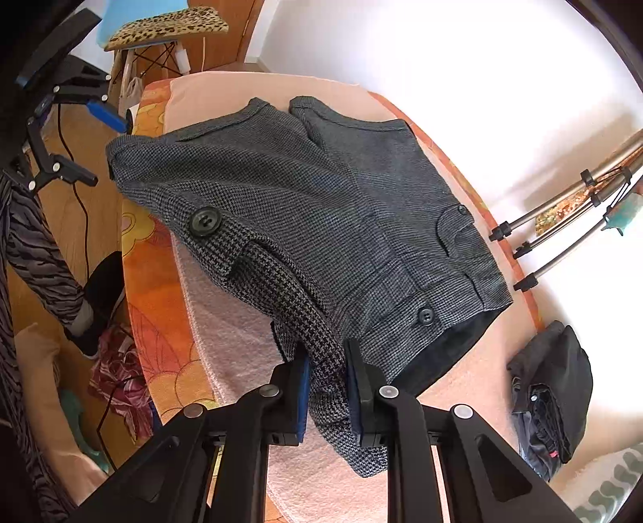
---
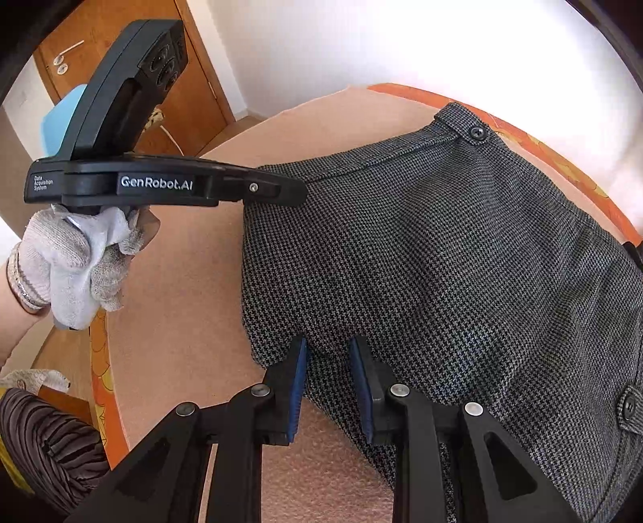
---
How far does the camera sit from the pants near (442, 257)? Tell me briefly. About 117 mm.
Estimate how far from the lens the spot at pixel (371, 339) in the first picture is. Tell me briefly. The depth is 200 mm.
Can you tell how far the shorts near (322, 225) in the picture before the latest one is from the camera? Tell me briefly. It's roughly 224 mm from the lens.
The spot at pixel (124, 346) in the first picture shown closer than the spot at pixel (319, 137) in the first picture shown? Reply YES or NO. NO
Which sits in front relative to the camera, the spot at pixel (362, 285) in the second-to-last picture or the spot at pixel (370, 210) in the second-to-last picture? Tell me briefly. Closer: the spot at pixel (362, 285) in the second-to-last picture
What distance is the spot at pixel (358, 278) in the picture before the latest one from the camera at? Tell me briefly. That's 218 mm.
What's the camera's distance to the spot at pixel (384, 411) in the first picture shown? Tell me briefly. Somewhere near 71 mm.
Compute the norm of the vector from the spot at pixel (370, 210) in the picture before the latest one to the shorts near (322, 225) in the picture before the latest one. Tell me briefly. Roughly 65 mm in a straight line.
